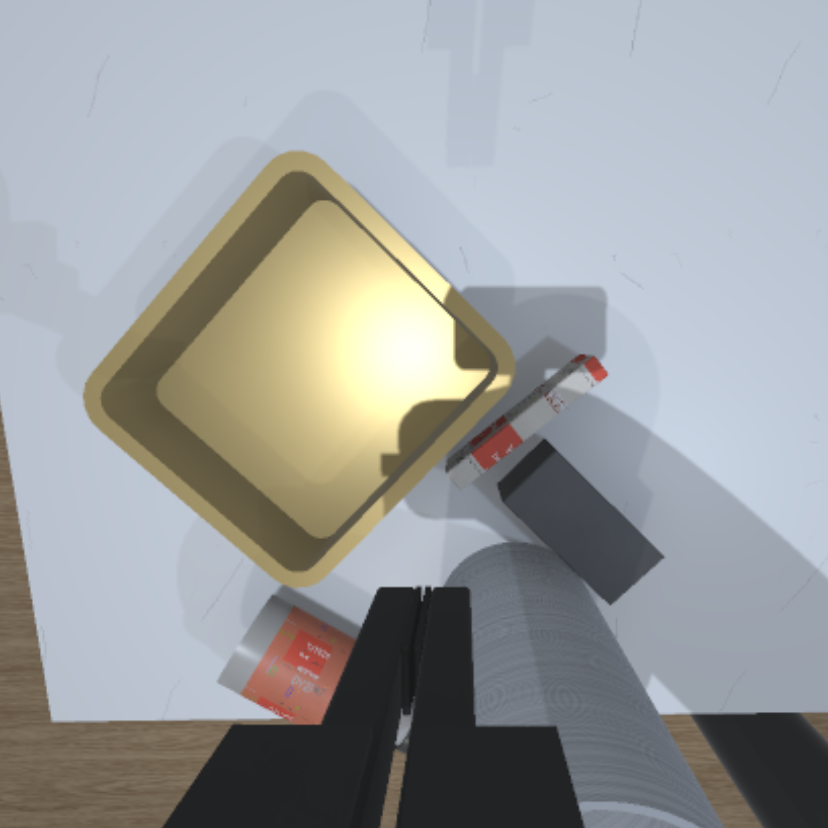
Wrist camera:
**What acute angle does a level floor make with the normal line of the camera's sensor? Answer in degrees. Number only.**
81

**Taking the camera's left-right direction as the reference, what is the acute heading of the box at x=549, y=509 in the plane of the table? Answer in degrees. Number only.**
44

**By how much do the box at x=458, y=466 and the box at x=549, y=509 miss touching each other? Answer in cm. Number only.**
1.4

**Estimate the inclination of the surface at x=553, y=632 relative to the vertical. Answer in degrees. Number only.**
1

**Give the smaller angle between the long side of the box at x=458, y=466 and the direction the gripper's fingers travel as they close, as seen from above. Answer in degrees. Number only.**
38

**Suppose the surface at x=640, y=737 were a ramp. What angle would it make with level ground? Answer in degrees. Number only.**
89

